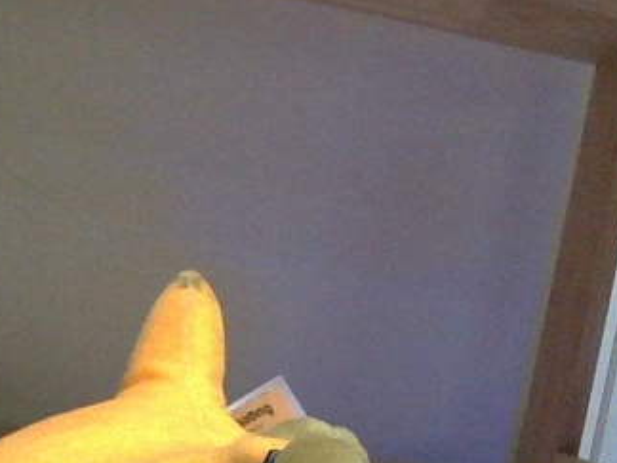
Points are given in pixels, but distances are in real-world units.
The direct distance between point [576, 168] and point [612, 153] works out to 4.4 centimetres.
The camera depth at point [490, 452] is 62.6 centimetres.
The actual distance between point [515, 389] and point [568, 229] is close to 13.7 centimetres.
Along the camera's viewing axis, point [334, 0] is 60.7 centimetres out.
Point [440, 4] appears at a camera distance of 57.8 centimetres.
